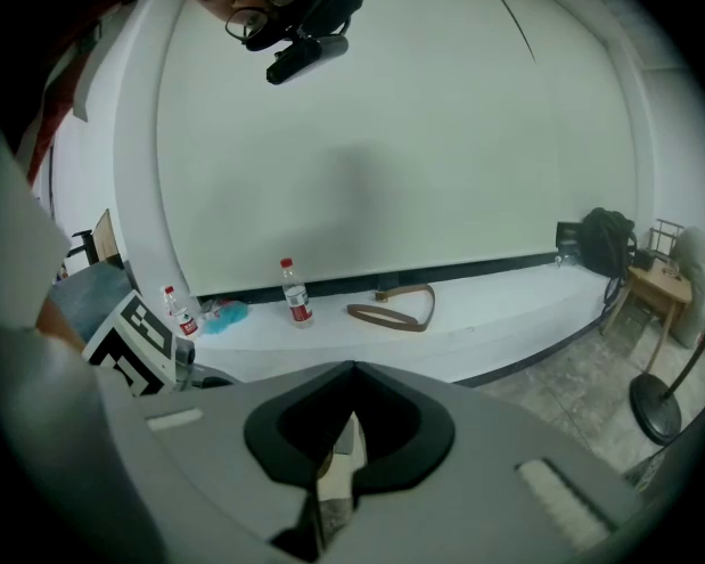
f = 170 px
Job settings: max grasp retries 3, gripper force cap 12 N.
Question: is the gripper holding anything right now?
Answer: No, nothing appears to be held in the gripper.

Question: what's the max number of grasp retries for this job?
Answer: The max is 3 grasp retries.

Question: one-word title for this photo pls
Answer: Ledge

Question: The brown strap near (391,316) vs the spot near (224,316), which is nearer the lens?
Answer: That would be the brown strap.

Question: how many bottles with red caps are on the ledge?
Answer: There are two red-capped bottles on the ledge.

